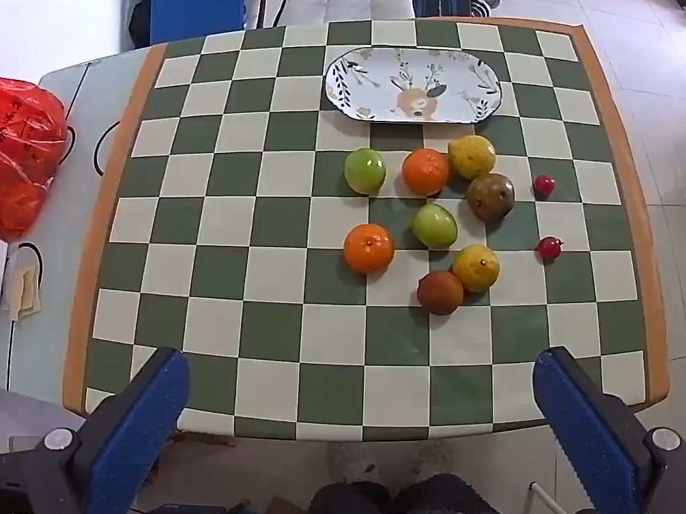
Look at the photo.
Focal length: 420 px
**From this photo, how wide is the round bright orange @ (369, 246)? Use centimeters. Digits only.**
6.2

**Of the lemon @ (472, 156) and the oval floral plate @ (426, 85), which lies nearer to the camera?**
lemon

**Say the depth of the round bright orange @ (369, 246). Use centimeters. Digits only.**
51.0

